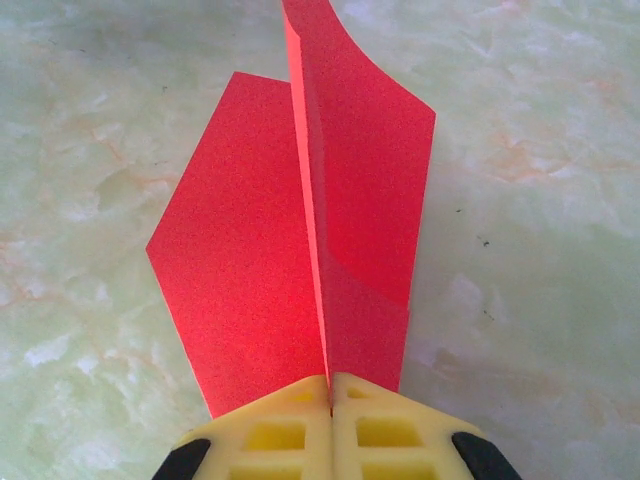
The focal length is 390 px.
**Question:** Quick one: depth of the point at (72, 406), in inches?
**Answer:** 4.8 inches

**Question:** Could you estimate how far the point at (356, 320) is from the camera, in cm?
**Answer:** 13.5 centimeters

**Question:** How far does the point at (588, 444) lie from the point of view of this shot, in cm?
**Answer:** 12.3 centimeters

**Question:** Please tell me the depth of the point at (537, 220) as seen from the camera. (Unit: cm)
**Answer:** 15.8 centimeters

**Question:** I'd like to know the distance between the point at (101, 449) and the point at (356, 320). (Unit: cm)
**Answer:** 8.8 centimeters

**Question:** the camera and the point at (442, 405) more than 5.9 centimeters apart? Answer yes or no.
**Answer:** yes

